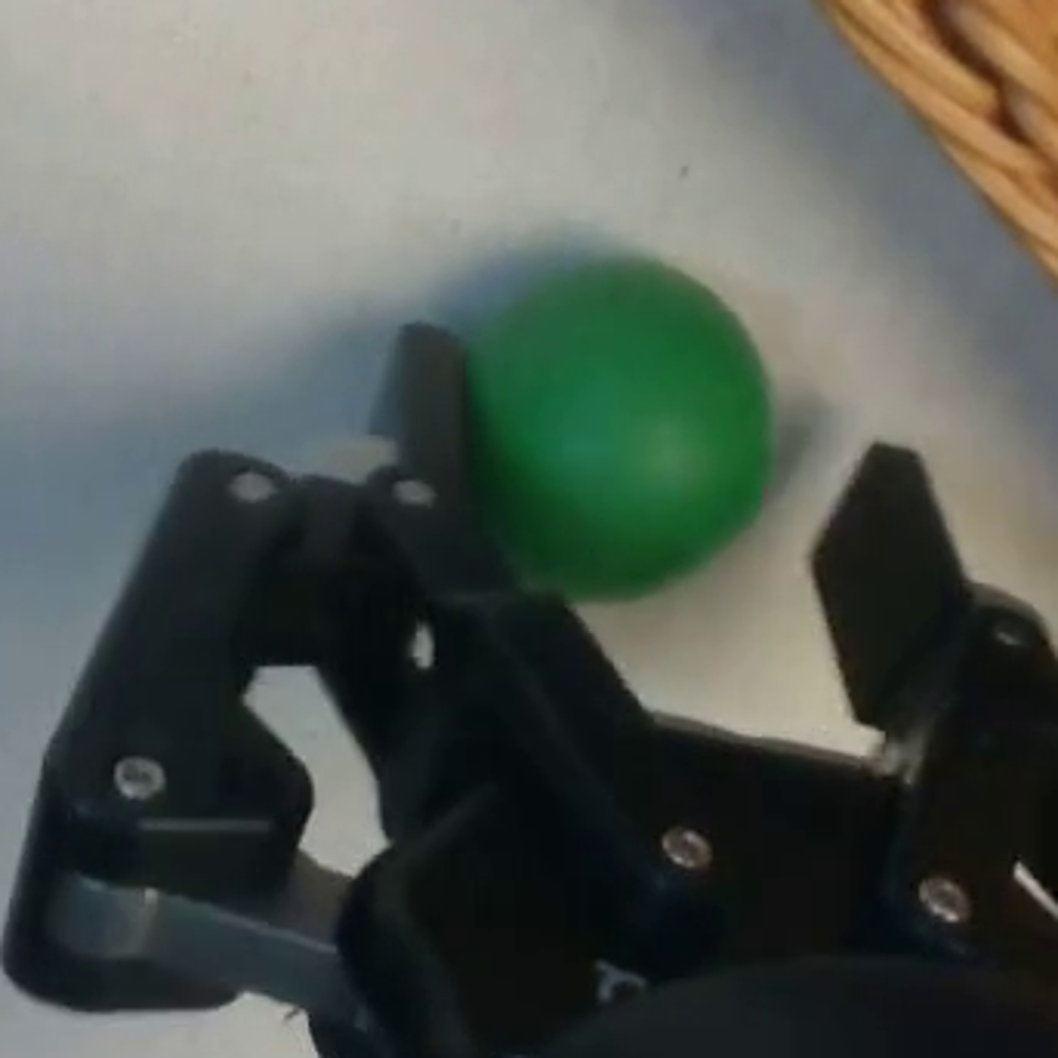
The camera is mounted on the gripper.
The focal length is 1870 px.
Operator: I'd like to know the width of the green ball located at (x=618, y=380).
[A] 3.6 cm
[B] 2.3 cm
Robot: [A]
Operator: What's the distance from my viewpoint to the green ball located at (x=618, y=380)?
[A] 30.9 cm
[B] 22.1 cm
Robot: [B]
